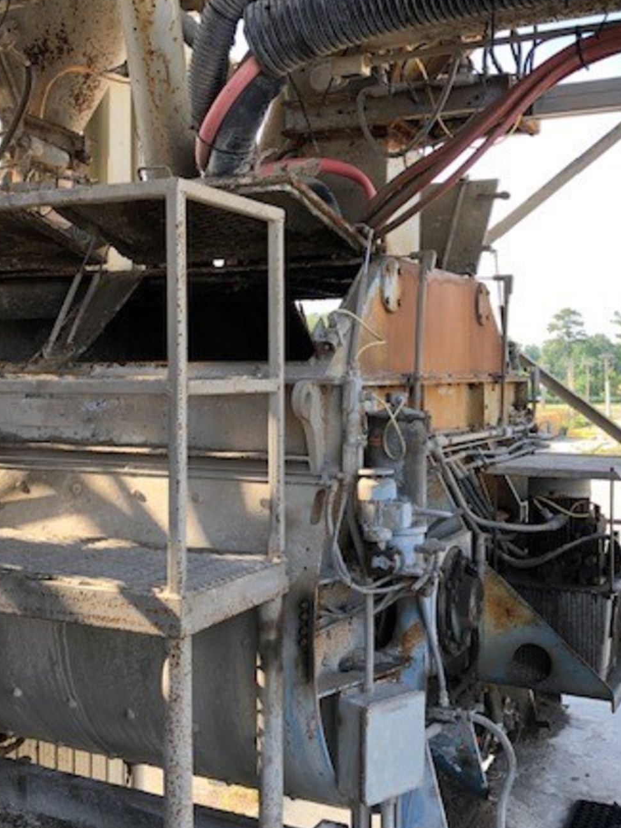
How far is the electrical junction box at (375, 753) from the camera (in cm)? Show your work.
Edges: (379, 684), (379, 805)
Physical span ≈ 34.9 cm
Apparent span = 805 - 684 = 121 px
Focal length ≈ 1000 px
Depth = focal length * physical span / apparent span = 1000 * 34.9 / 121 = 288.4 cm
